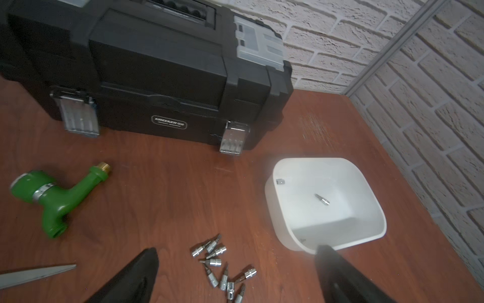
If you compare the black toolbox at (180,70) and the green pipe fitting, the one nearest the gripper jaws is the black toolbox.
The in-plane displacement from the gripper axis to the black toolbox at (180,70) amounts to 7.9 cm left and 8.2 cm up.
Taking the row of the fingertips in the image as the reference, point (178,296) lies below it.
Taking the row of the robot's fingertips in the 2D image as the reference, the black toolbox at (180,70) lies above it.
